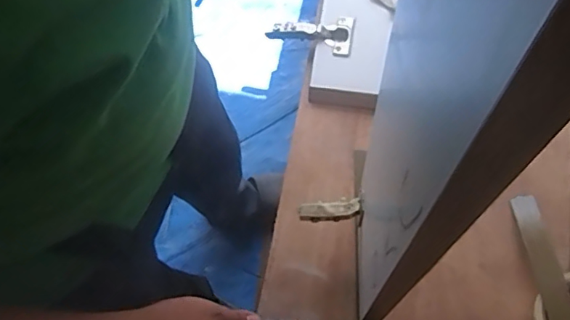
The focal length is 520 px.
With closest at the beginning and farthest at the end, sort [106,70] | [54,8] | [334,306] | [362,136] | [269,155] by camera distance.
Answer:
1. [54,8]
2. [106,70]
3. [334,306]
4. [362,136]
5. [269,155]

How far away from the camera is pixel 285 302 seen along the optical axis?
0.595 m

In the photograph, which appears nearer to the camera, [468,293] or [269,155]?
[468,293]

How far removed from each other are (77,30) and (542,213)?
22.69 inches

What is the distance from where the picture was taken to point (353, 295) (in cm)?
59.7

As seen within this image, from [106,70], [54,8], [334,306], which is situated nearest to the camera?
[54,8]

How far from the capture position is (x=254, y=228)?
121.1 centimetres

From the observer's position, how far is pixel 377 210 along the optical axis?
0.531 meters

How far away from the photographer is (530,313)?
0.561m

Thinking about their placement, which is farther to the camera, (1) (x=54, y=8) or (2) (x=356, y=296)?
(2) (x=356, y=296)

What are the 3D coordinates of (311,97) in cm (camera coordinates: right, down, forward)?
(3.6, -8.4, 70.4)

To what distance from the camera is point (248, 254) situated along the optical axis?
124.7cm

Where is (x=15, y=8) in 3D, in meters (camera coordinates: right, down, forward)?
(-0.118, -0.066, 0.241)

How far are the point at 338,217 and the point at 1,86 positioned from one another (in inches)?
15.45

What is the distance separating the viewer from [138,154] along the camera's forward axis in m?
0.353

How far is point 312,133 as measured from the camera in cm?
68.6

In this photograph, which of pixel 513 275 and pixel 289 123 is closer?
pixel 513 275

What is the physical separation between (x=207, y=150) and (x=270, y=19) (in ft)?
2.070

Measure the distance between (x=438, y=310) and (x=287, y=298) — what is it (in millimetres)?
179

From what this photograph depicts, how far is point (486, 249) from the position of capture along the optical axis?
604 millimetres

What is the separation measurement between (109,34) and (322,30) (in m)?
0.482

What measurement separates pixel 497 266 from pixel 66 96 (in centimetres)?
50.9

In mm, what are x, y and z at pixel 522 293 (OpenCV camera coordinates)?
(274, 154, 571)
